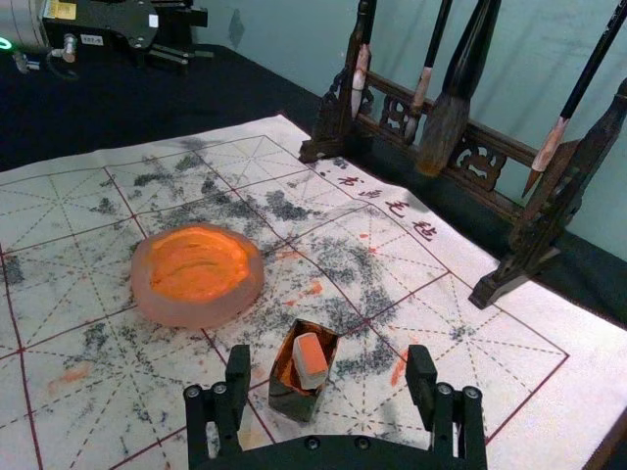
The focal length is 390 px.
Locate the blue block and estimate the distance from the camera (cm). not in frame
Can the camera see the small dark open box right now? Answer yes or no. yes
